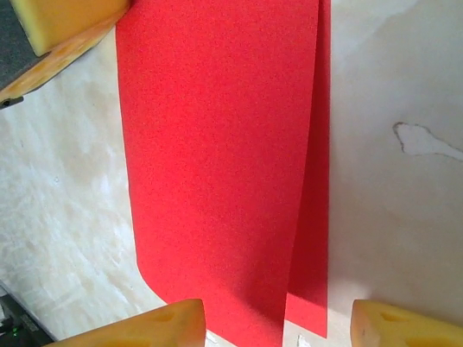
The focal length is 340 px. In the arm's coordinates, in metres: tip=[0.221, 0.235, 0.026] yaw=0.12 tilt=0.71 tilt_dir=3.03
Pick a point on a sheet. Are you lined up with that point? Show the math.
Sheet: at (216, 150)
Going straight down, the gripper lands at: (312, 289)
Error right in the image ≈ -0.040 m
Error up in the image ≈ 0.039 m
Image right, in the arm's axes = (cos(yaw), sin(yaw)) = (cos(0.12), sin(0.12)) = (0.993, 0.120)
Image up, in the arm's axes = (-sin(yaw), cos(yaw)) = (-0.120, 0.993)
Move = error right × image right + error up × image up = -0.040 × (0.993, 0.120) + 0.039 × (-0.120, 0.993) = (-0.044, 0.034) m
Goal = tip + move = (0.221, 0.235) + (-0.044, 0.034) = (0.177, 0.269) m
Distance to move = √((-0.044)² + 0.034²) = 0.056 m
Lined up (within 0.02 m)? 0.056 ≥ 0.02, so no
